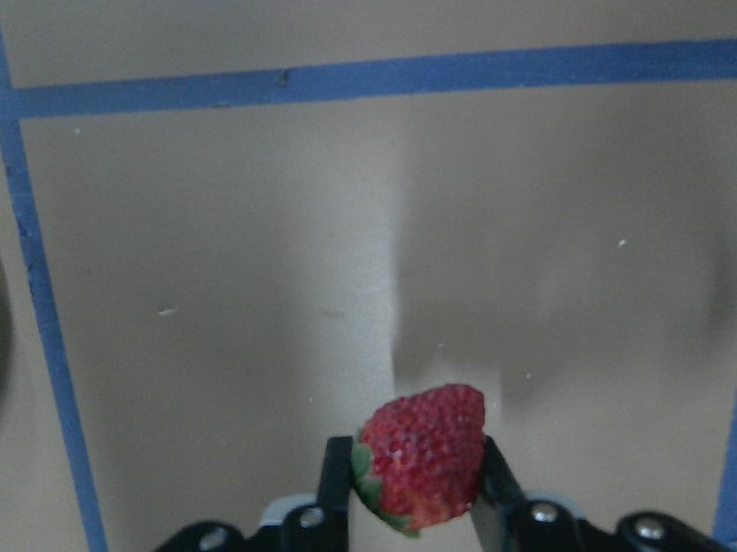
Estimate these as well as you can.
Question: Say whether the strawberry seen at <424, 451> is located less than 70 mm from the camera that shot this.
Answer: no

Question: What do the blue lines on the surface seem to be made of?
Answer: They look like strips of adhesive tape.

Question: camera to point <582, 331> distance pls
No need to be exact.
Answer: approximately 161 mm

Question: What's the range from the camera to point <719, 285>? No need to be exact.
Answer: approximately 150 mm

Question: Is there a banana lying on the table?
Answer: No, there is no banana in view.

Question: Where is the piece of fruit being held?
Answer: Between the gripper's fingers

